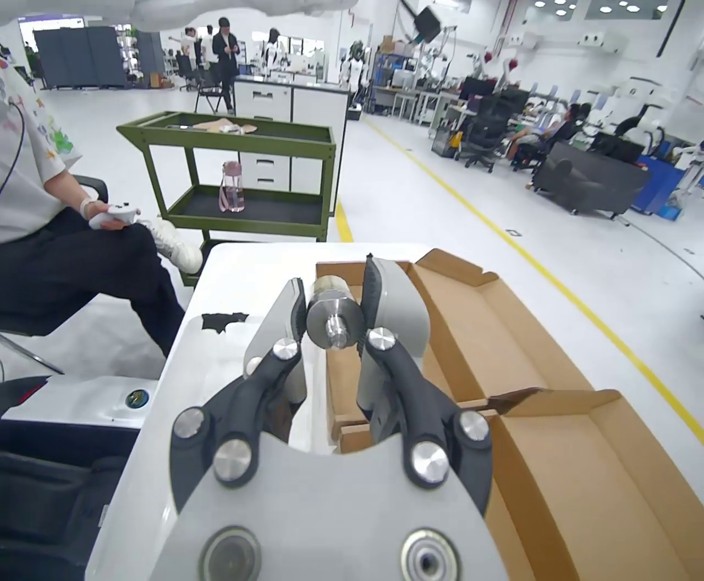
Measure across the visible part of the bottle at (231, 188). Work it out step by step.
Physical size: about 21.2 cm
Edge pixels: (231, 161), (231, 211)
Size in pixels = 211 - 161 = 50 px
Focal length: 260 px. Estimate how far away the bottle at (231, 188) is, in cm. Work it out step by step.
Distance = focal length * physical size / size in pixels = 260 * 21.2 / 50 = 110.2 cm
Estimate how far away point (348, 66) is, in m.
4.274
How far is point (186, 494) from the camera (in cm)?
5.5
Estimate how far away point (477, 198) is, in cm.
261.0
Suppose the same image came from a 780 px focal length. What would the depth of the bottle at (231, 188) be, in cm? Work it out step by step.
Distance = focal length * physical size / size in pixels = 780 * 21.2 / 50 = 330.7 cm
